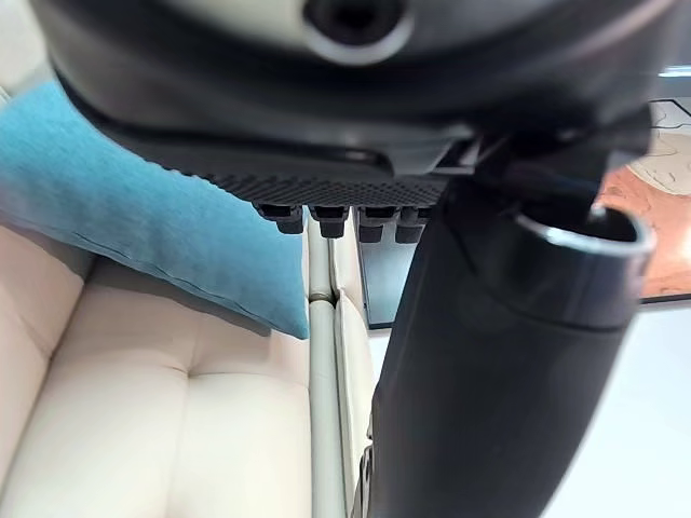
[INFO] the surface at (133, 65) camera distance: 4.3 centimeters
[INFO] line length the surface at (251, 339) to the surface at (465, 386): 45.8 centimeters
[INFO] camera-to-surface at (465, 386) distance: 6.2 centimeters
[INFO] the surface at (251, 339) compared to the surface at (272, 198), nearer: the surface at (272, 198)
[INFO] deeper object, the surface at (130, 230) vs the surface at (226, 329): the surface at (226, 329)
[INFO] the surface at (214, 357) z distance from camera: 43.7 centimeters
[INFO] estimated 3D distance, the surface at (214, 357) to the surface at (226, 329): 4.3 centimeters
